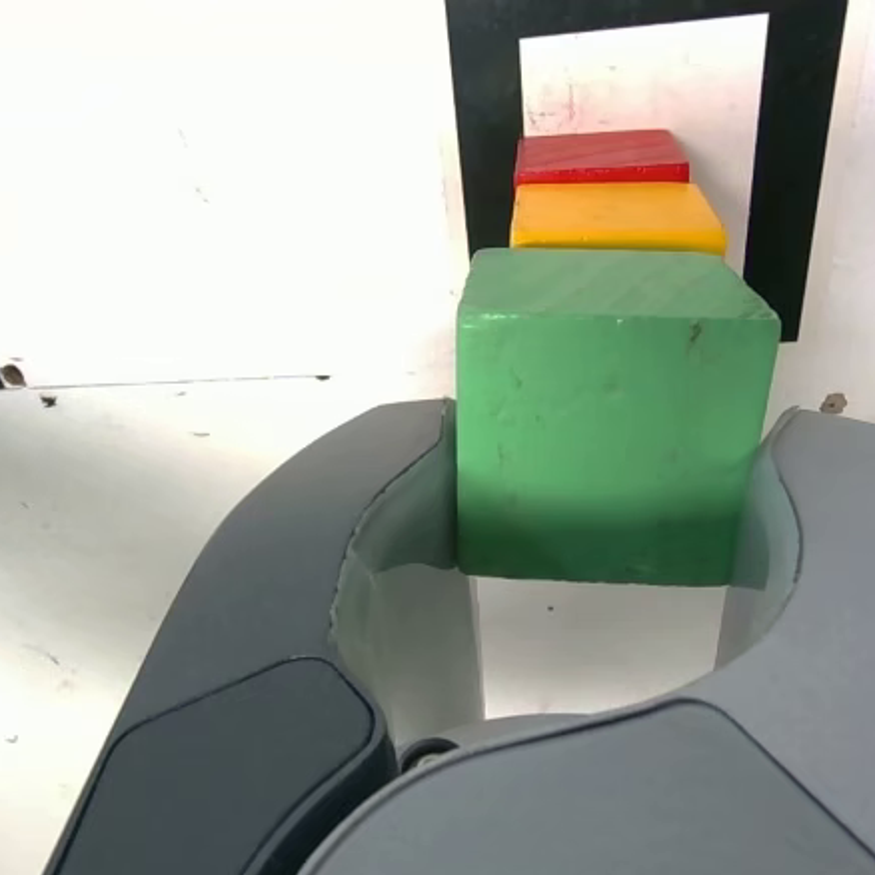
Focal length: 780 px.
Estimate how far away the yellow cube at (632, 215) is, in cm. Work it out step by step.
True size ≈ 3.8 cm
Opposite edges: (516, 211), (718, 219)
Size in the image = √((718 - 516)² + (219 - 211)²) = 202 px
Depth = focal length × true size / size in the image = 780 × 3.8 / 202 = 14.7 cm
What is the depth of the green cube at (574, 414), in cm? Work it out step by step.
True size ≈ 3.9 cm
Opposite edges: (455, 409), (763, 422)
Size in the image = √((763 - 455)² + (422 - 409)²) = 308 px
Depth = focal length × true size / size in the image = 780 × 3.9 / 308 = 9.9 cm
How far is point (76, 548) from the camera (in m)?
0.314
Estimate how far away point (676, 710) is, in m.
0.062
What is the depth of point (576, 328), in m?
0.095
